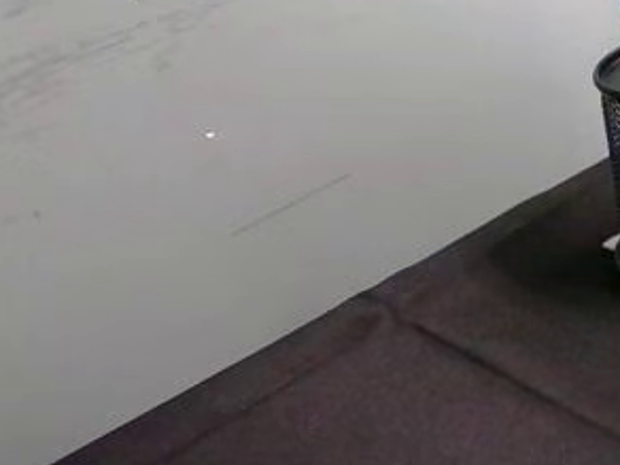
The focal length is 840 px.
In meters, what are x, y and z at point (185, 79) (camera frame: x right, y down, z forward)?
(-0.101, -0.123, 0.671)

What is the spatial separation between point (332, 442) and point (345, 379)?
0.04m

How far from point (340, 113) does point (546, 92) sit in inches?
8.45

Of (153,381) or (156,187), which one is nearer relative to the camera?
(156,187)

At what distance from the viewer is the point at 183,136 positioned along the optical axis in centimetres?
68.3

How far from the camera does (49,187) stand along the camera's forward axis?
64.7 cm

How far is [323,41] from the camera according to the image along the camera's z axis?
71.3 cm

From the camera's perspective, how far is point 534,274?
1.430ft

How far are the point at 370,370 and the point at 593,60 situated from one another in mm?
544

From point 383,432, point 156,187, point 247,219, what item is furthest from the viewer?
point 247,219

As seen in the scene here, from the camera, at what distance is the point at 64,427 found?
0.71m

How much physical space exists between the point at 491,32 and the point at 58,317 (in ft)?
1.50

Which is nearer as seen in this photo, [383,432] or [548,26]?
[383,432]

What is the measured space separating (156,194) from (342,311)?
0.28 metres

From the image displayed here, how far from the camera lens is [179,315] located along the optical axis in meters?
0.73

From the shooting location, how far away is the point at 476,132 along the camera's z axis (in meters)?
0.81

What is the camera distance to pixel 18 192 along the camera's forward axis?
637 mm

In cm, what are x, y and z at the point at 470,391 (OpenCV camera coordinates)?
(6.8, 6.9, 36.9)

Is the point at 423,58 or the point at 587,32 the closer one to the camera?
the point at 423,58

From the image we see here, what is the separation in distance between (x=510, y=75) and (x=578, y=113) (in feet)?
0.30

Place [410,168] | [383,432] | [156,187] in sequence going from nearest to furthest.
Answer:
1. [383,432]
2. [156,187]
3. [410,168]

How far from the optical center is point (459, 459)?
33.5 centimetres

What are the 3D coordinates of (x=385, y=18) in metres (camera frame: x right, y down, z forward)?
(0.062, -0.182, 0.732)
